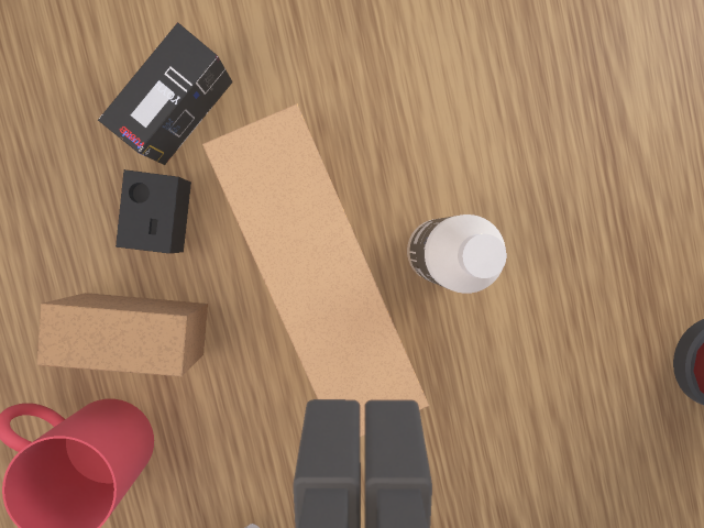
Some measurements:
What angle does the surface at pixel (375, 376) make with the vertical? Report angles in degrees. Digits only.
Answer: 90
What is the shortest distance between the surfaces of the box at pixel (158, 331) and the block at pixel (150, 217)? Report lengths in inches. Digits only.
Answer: 2
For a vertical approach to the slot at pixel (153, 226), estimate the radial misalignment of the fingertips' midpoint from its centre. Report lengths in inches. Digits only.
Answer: 6
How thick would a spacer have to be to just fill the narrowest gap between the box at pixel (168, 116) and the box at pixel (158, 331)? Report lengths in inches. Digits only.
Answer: 5
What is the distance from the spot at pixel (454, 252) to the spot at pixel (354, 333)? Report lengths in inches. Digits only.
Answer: 4
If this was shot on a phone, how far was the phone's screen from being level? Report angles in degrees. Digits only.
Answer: 5
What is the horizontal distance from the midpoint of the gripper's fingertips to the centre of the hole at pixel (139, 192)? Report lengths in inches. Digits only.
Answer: 7
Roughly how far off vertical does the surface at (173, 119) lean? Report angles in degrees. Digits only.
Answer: 1
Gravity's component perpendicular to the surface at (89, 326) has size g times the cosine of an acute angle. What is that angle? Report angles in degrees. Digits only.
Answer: 0
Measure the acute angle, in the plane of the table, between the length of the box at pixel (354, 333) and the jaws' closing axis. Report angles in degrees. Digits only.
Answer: 66
